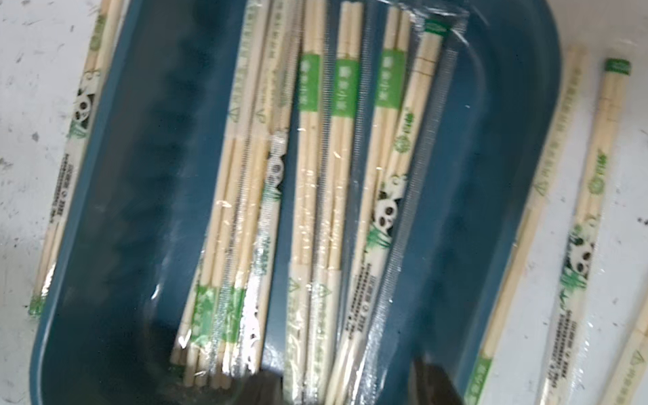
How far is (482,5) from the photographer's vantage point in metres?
0.186

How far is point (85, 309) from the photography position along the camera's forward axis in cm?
21.5

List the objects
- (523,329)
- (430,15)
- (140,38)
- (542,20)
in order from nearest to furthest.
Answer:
(542,20) → (140,38) → (430,15) → (523,329)

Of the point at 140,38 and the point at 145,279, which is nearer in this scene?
the point at 140,38

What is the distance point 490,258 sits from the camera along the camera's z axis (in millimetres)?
177

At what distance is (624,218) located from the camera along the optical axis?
0.222 meters

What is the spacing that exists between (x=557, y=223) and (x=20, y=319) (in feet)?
0.950

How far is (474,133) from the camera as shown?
0.707 feet

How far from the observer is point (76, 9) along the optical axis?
24.0 centimetres

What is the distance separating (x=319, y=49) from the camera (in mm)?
218

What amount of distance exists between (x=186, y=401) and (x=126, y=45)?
0.559ft

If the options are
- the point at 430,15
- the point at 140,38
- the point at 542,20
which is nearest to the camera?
the point at 542,20

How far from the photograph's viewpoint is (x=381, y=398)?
0.788 ft

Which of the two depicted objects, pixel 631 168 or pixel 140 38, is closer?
pixel 140 38

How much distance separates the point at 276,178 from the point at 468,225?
9.4cm

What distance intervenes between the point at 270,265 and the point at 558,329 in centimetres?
14.5

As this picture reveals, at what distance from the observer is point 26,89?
24.8 centimetres

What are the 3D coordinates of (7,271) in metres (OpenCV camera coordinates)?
(-0.174, 0.033, 0.263)

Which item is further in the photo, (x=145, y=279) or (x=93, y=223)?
(x=145, y=279)

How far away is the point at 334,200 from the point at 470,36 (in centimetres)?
9.9

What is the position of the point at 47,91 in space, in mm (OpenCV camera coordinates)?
(-150, -58, 247)

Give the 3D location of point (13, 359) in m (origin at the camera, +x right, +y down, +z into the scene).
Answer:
(-0.171, 0.079, 0.269)

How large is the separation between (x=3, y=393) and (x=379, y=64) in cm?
26.6
